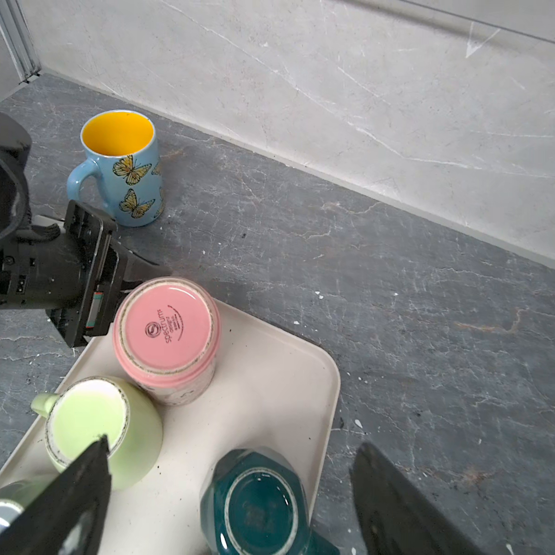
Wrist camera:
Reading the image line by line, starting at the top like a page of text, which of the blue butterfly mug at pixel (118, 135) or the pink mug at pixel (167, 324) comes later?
The pink mug

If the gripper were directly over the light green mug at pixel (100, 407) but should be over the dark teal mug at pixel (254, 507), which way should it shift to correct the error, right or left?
Right

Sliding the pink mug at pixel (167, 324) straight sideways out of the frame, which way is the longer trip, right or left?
Right

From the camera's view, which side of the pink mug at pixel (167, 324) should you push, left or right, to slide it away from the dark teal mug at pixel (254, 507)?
Right

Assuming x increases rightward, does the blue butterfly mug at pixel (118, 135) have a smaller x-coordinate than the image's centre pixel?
Yes

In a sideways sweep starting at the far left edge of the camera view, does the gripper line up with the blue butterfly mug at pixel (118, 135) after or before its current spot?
Before

